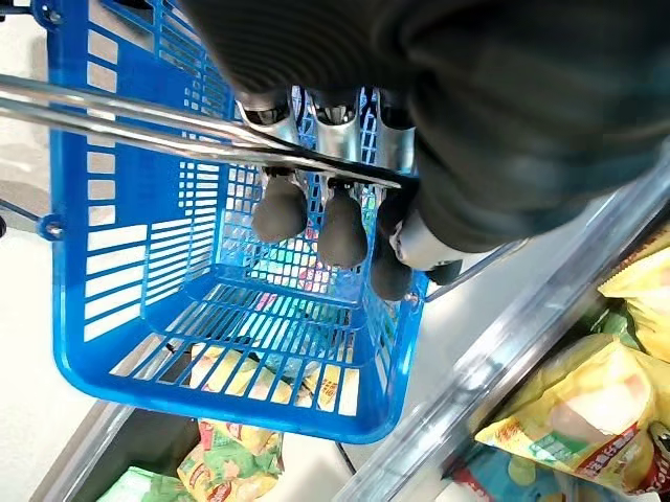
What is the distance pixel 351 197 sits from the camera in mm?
130

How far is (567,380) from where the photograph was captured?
0.310m

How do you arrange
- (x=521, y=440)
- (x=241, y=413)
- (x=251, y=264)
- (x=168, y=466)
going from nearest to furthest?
(x=241, y=413) → (x=521, y=440) → (x=251, y=264) → (x=168, y=466)

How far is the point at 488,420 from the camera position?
0.350 metres

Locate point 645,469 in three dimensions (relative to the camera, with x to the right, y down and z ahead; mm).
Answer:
(292, 191, 316)

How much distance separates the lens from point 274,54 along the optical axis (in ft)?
0.231

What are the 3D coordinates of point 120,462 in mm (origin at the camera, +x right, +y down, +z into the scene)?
(-467, 403, 694)

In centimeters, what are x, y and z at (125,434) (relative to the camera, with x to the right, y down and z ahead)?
(-42.9, 32.2, 65.1)

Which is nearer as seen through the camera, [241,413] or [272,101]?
[272,101]

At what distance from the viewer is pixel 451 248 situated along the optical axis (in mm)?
87

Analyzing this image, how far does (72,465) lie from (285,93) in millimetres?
880

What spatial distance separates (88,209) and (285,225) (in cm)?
19.9

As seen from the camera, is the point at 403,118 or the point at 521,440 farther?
the point at 521,440

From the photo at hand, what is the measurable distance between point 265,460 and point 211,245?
52.0cm

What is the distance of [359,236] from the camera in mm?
122

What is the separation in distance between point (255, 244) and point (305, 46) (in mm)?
440

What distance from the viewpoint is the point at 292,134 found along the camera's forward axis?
4.55 inches

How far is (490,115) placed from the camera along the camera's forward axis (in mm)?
53

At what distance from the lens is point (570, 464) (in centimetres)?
30.9

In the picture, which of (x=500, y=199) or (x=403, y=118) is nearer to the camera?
(x=500, y=199)

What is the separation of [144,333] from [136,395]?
85 mm

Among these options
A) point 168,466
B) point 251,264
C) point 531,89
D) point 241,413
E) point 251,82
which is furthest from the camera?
point 168,466

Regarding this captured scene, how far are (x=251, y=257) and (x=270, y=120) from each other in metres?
0.401
